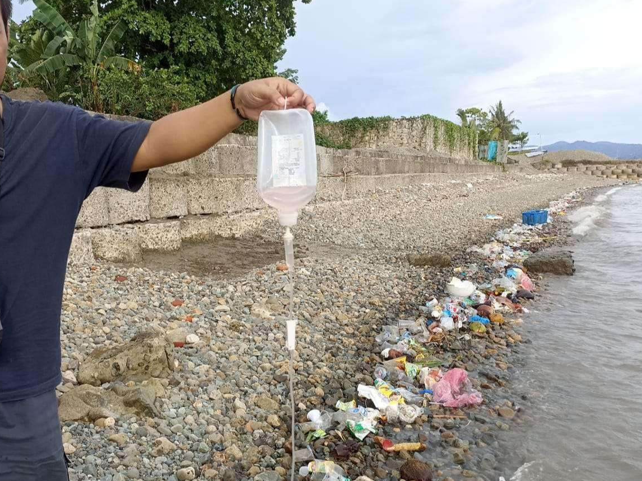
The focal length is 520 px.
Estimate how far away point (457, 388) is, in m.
3.41
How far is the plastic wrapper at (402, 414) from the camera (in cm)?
309.4
